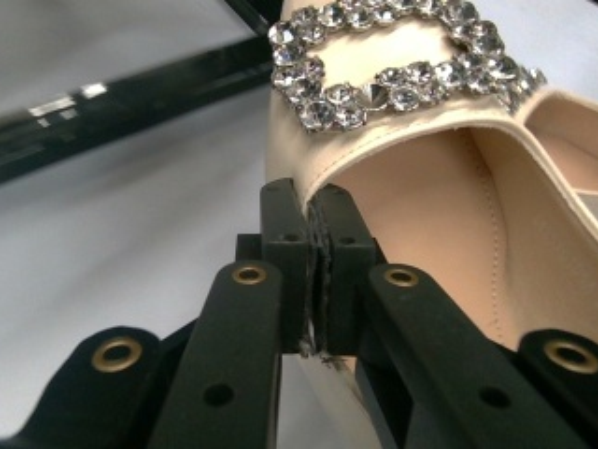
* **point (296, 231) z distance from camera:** 92 mm.
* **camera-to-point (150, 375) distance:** 56 mm.
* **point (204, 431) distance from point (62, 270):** 139 mm.
